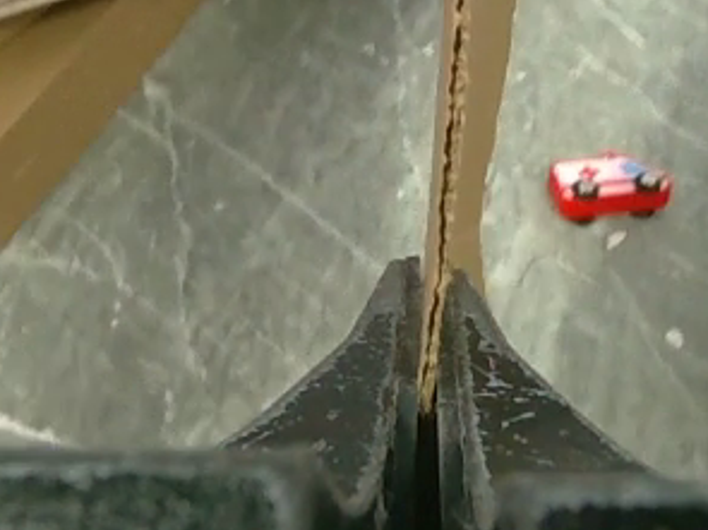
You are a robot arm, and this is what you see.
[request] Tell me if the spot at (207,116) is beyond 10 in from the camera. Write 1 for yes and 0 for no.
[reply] 1
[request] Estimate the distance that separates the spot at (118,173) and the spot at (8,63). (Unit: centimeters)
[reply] 8.9 cm
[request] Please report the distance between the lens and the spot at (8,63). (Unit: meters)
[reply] 0.554 m
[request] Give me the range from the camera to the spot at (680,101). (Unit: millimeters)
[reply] 617 mm
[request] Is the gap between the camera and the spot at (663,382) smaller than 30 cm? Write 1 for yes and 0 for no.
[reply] 0
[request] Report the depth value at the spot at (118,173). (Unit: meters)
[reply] 0.586 m
